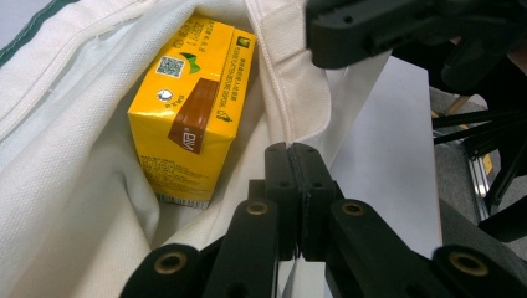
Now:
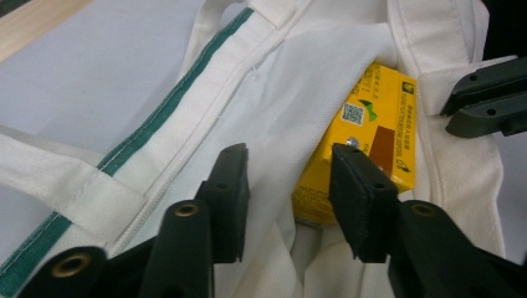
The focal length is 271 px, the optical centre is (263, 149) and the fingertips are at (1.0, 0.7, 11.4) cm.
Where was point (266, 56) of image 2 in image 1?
[119, 27]
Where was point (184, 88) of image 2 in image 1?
[4, 60]
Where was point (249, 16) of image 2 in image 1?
out of view
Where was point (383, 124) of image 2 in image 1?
[206, 76]
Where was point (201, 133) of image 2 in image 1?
[24, 108]
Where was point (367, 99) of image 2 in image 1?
[190, 52]
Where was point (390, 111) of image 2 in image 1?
[218, 63]
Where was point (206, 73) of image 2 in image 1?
[34, 43]
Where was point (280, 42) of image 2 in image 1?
[140, 15]
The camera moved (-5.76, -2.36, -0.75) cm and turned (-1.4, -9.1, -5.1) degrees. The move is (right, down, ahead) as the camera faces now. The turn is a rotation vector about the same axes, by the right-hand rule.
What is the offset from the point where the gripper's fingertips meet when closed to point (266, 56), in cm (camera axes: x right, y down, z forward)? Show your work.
In image 1: (119, 27)
Lens distortion: small
Corrected for the turn = (119, 27) rotated by (1.4, 9.1, 5.1) degrees = (180, 17)
Shift in x = 180 - 266 = -86 px
Pixels from centre = 180 - 263 = -83 px
Depth = (focal length · move right - pixels from centre · move ahead) / shift = (271 · (-5.76) - (-83) · (-0.75)) / (-86) = (-1560.96 - 62.25) / (-86) = -1623.21 / (-86) = 18.9 cm
Right of the camera = (x - centre x) · depth / focal length = (266 - 263) · 18.9 / 271 = 0.2 cm
Down from the camera = (y - centre y) · depth / focal length = (56 - 149) · 18.9 / 271 = -6.5 cm
Offset = (right, down, depth) - fingertips = (0.2, -6.5, 18.9) - (1.0, 0.7, 11.4) = (-0.8, -7.2, 7.5) cm
Between the fingers? no
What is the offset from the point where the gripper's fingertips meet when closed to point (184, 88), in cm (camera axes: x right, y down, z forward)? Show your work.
In image 1: (4, 60)
Lens distortion: small
Corrected for the turn = (4, 60) rotated by (1.4, 9.1, 5.1) degrees = (82, 45)
Shift in x = 82 - 184 = -102 px
Pixels from centre = 82 - 263 = -181 px
Depth = (focal length · move right - pixels from centre · move ahead) / shift = (271 · (-5.76) - (-181) · (-0.75)) / (-102) = (-1560.96 - 135.75) / (-102) = -1696.71 / (-102) = 16.6 cm
Right of the camera = (x - centre x) · depth / focal length = (184 - 263) · 16.6 / 271 = -4.8 cm
Down from the camera = (y - centre y) · depth / focal length = (88 - 149) · 16.6 / 271 = -3.7 cm
Offset = (right, down, depth) - fingertips = (-4.8, -3.7, 16.6) - (1.0, 0.7, 11.4) = (-5.8, -4.4, 5.2) cm
Between the fingers? no
